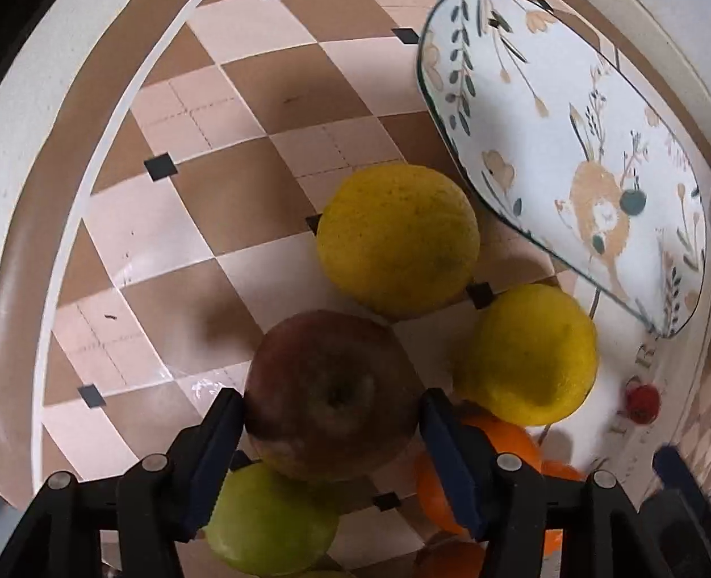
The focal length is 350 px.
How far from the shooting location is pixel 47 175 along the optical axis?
119 millimetres

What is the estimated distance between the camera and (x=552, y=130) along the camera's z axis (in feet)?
0.53

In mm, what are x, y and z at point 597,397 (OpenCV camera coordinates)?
(166, 71, 187)

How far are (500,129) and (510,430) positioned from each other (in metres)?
0.14

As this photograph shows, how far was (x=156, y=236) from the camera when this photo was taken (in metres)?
0.13

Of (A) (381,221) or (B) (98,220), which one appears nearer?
(A) (381,221)

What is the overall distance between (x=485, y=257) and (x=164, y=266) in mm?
150

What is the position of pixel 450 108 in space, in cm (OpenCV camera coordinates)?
(4.3, -8.0, 13.5)

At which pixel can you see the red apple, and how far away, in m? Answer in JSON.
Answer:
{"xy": [329, 396], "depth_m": 0.098}

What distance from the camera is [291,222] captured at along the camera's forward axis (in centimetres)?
14.5

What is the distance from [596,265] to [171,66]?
0.25 m

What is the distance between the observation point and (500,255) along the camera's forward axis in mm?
165

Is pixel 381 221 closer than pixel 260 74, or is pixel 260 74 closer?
pixel 381 221

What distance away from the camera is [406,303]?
4.47 inches

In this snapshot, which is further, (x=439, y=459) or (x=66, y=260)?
(x=66, y=260)

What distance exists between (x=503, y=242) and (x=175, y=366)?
0.17 meters

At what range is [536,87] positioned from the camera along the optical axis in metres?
0.16

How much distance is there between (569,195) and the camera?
16.4cm

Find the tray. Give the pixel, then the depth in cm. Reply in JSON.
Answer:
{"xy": [570, 141], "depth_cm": 16.4}
